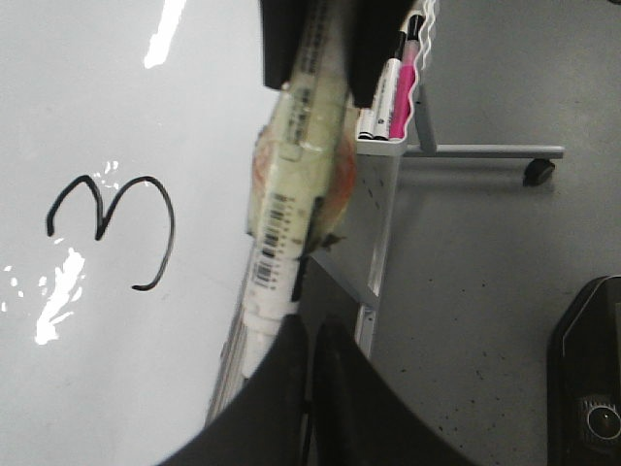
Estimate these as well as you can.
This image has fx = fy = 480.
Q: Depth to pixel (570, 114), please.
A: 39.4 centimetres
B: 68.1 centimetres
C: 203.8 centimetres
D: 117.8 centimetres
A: D
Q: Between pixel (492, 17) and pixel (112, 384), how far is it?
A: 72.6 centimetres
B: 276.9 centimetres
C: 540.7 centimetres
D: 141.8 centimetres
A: D
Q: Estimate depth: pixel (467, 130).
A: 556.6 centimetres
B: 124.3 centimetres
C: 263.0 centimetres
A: B
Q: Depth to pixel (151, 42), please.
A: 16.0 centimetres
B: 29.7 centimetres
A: B
